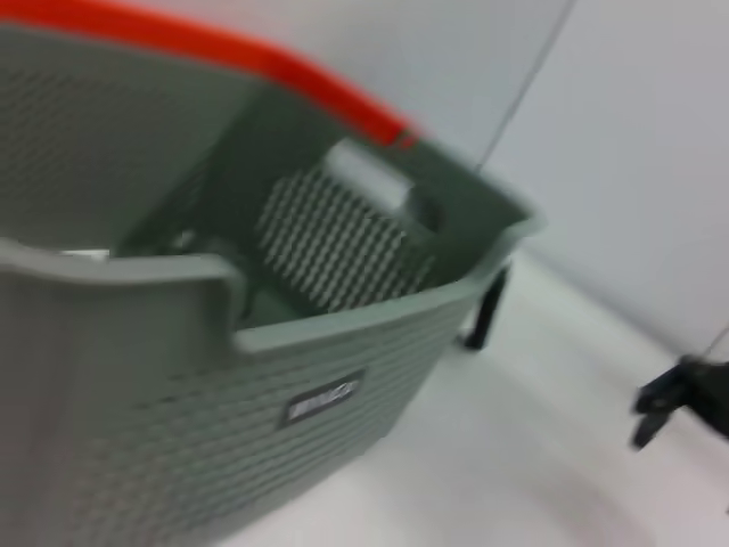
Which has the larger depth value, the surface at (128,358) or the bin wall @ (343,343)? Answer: the bin wall @ (343,343)
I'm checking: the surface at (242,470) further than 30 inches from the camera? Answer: no
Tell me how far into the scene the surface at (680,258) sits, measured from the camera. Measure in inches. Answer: approximately 35.3 inches
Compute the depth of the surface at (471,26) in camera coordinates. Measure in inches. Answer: approximately 32.8 inches
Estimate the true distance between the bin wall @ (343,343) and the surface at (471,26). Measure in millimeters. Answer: approximately 640 millimeters
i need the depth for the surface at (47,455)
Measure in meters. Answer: approximately 0.219 meters
